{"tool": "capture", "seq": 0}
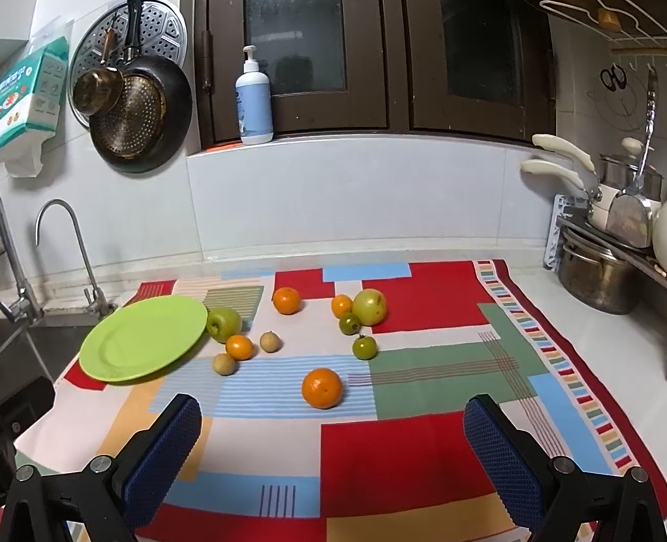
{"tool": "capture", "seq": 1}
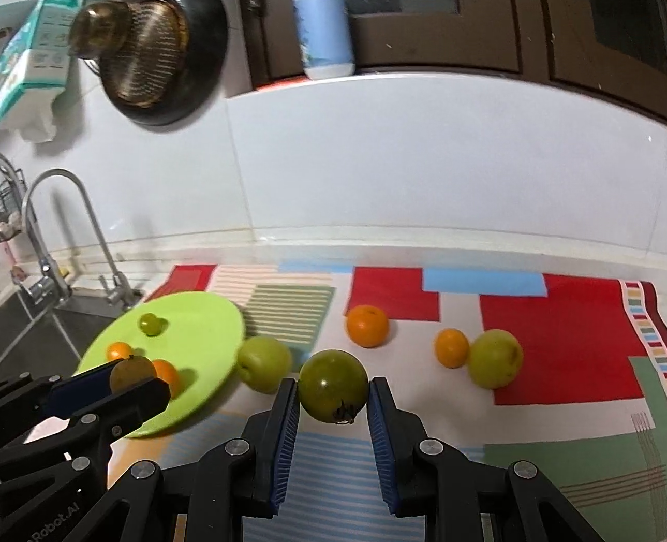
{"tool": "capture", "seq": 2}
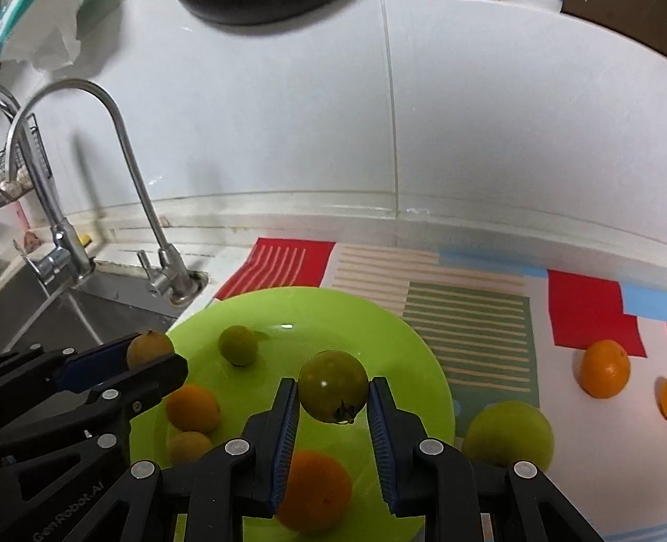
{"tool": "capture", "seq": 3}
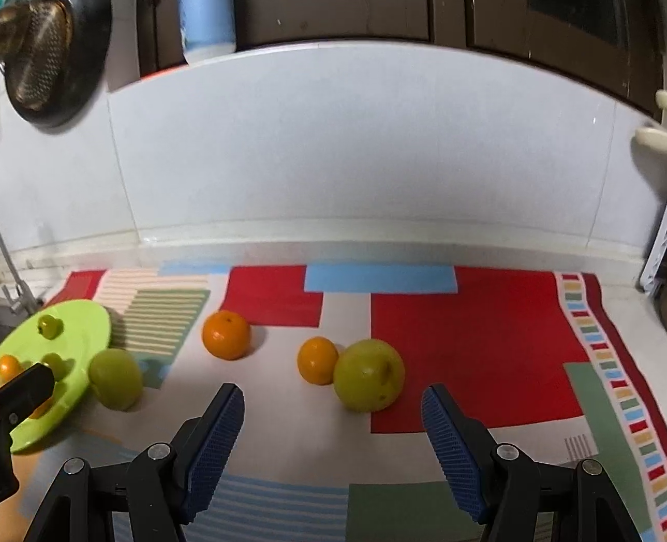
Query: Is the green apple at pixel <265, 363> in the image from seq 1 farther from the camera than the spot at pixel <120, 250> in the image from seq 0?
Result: No
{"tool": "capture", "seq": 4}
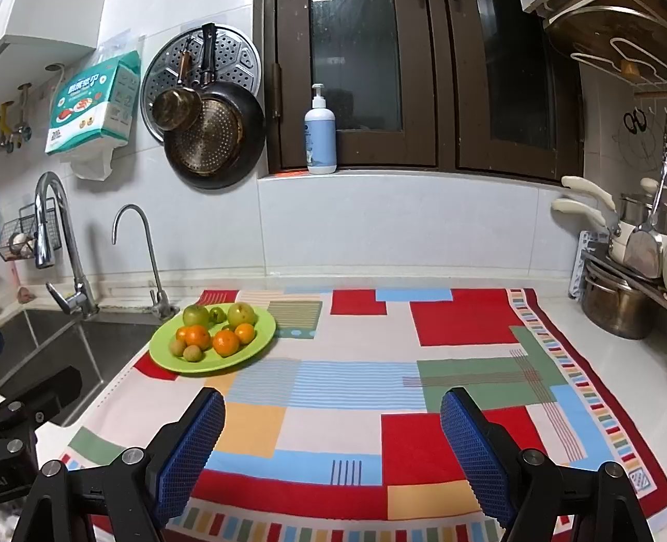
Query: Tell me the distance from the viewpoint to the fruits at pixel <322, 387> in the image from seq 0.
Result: 290 mm
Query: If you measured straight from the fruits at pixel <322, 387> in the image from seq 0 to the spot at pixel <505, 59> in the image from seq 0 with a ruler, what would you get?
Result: 715 mm
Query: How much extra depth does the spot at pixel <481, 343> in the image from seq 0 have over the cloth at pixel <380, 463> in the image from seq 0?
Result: 143 mm
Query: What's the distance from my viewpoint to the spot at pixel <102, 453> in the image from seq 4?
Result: 255 mm
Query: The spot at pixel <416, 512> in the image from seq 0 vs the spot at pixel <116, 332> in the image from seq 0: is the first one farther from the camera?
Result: No
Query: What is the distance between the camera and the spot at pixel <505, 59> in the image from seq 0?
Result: 497 mm
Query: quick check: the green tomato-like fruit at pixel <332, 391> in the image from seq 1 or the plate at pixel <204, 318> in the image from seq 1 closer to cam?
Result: The green tomato-like fruit
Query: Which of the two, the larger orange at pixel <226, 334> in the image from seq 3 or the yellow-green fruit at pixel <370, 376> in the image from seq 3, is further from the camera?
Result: The larger orange
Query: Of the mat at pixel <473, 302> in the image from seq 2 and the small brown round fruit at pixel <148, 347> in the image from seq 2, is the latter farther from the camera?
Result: No
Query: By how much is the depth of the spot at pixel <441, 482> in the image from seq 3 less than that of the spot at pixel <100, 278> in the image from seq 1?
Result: 238 mm
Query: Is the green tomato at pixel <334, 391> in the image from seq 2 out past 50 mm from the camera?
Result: Yes
